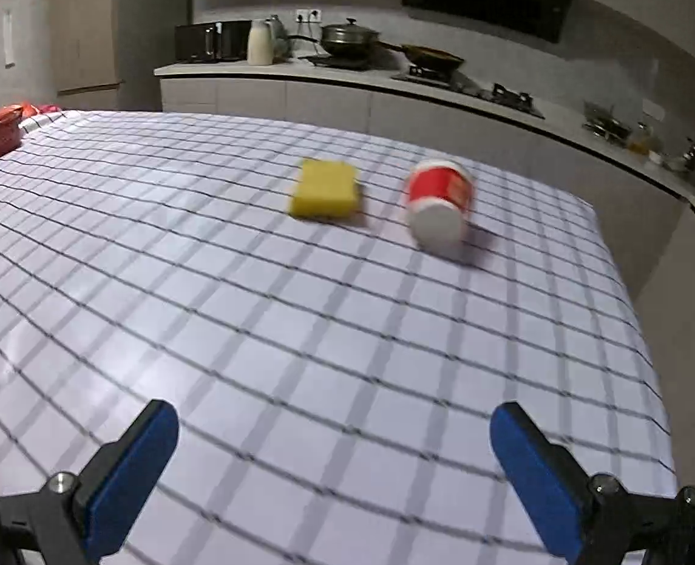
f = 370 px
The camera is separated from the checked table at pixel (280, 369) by 22.4 cm.
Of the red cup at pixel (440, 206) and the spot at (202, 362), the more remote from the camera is the red cup at pixel (440, 206).
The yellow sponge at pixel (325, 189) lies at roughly 36.6 cm from the camera.
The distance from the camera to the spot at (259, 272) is 29.3 cm.
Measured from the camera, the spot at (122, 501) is 6.4 cm away.
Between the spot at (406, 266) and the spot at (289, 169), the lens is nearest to the spot at (406, 266).
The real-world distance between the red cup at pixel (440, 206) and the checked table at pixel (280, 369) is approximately 19.3 cm.
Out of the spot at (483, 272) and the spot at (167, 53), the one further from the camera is the spot at (167, 53).
